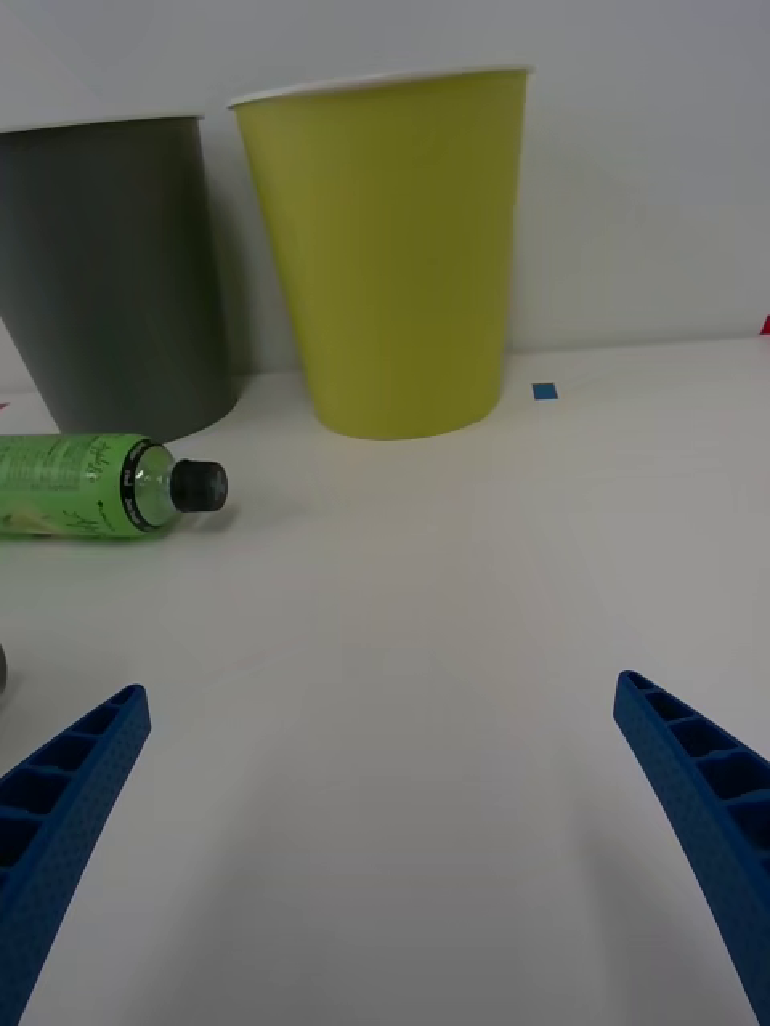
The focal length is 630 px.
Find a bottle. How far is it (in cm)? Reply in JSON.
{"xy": [84, 486], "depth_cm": 35.8}
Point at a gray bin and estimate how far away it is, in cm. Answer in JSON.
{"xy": [108, 276], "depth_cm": 44.0}
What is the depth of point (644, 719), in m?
0.13
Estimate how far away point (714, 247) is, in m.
0.56
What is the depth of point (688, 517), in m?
0.35
